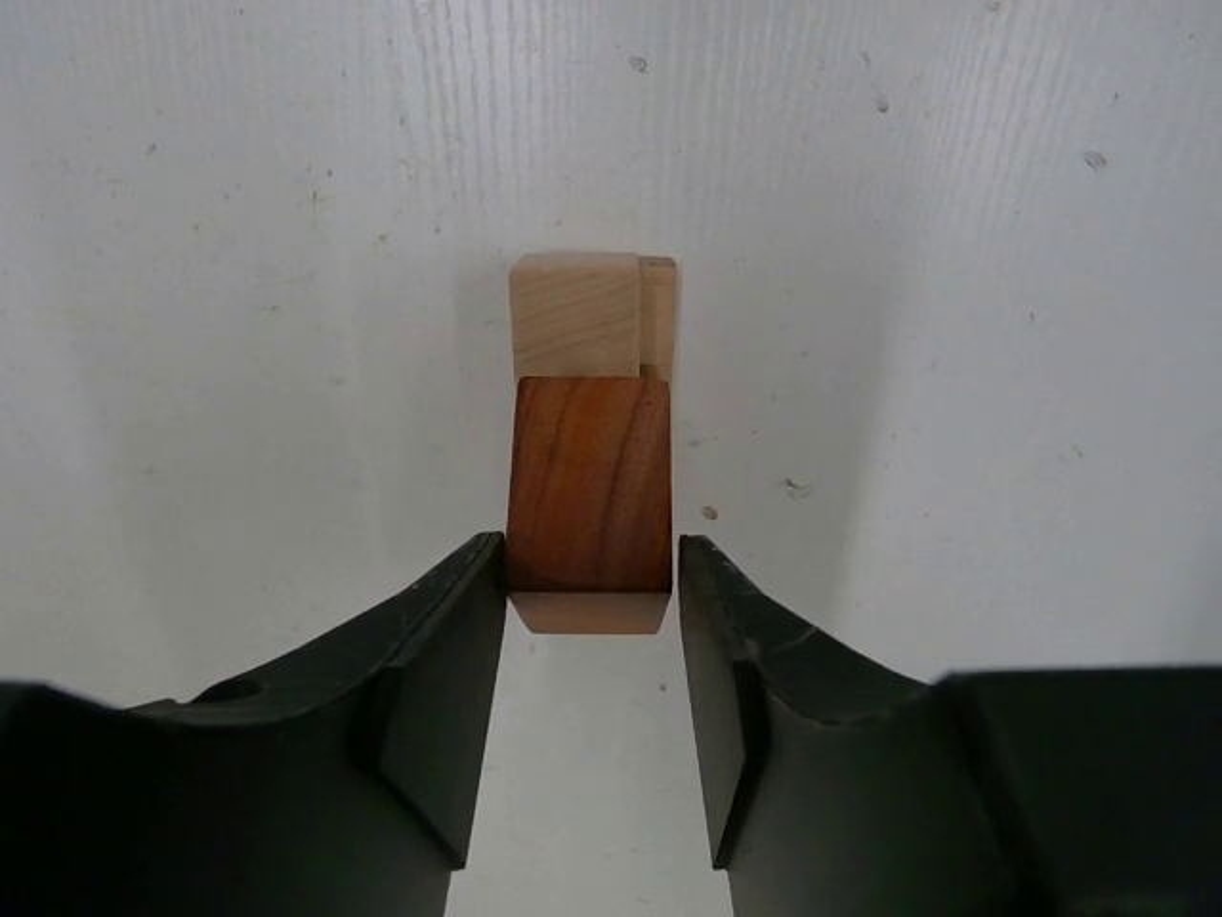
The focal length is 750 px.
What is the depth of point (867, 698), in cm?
7.0
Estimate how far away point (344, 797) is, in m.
0.067
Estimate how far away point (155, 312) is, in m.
0.214
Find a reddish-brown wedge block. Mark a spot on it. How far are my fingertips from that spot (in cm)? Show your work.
Where the fingertips would meet: at (587, 550), depth ≈ 14.9 cm
Reddish-brown wedge block: at (587, 553), depth ≈ 13.8 cm
Forward = object depth - fingertip depth = 13.8 - 14.9 = -1.1 cm
Right of the fingertips ≈ 0.0 cm
Down from the fingertips ≈ -0.1 cm
Total distance = sqrt(forward^2 + right^2 + down^2) = sqrt((-1.1)^2 + 0.0^2 + (-0.1)^2) = 1.1 cm
